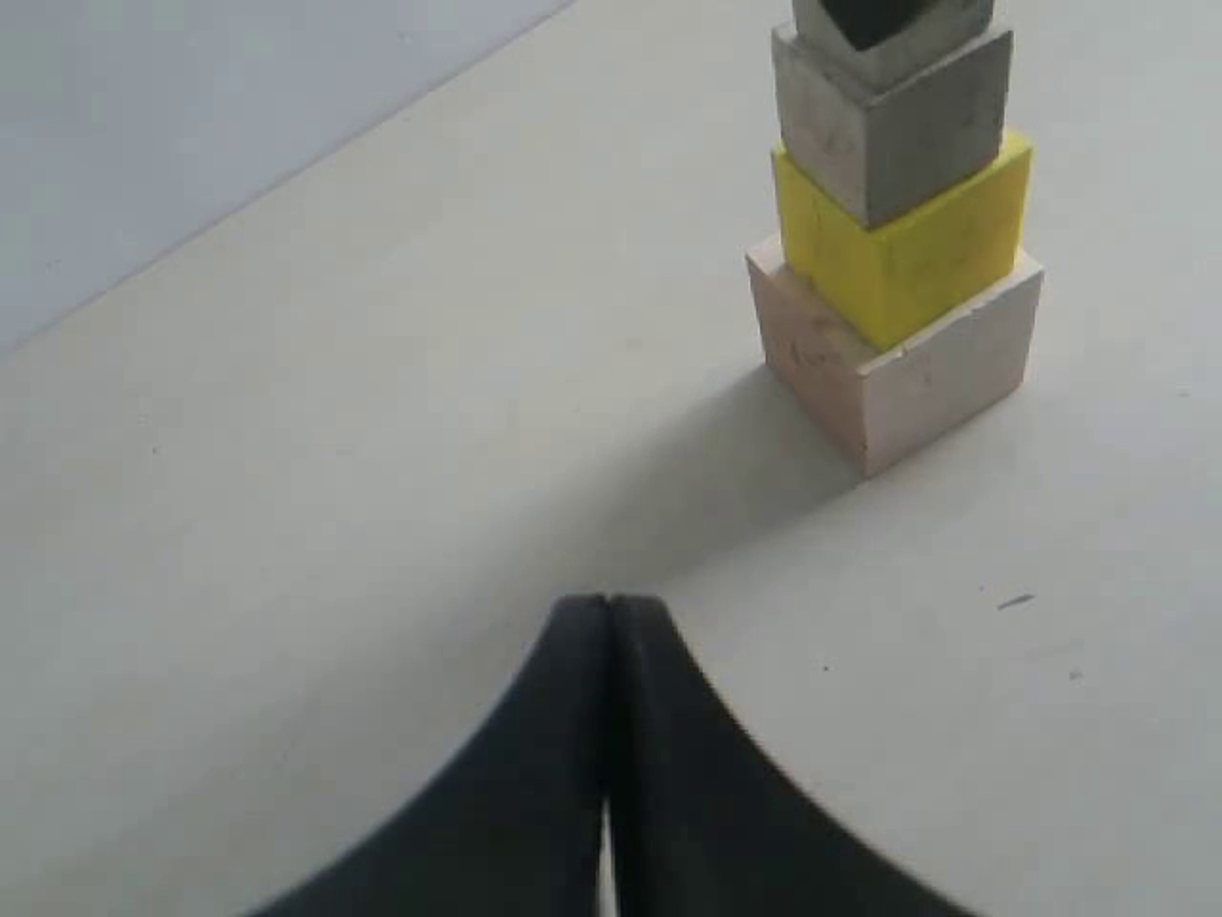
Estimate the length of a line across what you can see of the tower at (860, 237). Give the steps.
Real span: about 8.7 cm
Edges: (774, 237), (1018, 237)
Apparent span = 1018 - 774 = 244 px
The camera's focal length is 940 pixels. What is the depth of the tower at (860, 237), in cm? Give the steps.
Depth = focal length * real span / apparent span = 940 * 8.7 / 244 = 33.5 cm
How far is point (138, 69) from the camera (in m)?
0.532
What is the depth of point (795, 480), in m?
0.415
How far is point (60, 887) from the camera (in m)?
0.405
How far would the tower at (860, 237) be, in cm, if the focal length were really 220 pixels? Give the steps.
Depth = focal length * real span / apparent span = 220 * 8.7 / 244 = 7.8 cm
